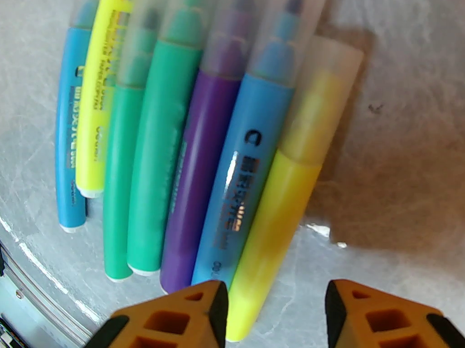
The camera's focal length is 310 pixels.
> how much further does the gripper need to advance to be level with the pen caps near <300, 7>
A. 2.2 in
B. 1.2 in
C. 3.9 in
B
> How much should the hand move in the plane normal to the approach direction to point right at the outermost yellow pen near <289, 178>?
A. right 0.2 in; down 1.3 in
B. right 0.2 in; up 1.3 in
B
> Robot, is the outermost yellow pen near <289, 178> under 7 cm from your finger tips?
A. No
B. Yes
B
